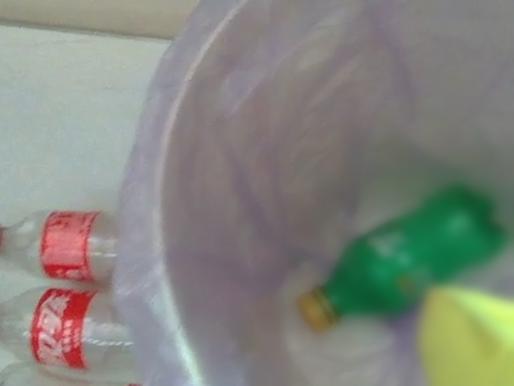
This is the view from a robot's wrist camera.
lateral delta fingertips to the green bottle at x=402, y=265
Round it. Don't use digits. right fifteen centimetres
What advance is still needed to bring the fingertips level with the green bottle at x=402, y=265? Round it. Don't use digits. twenty-two centimetres
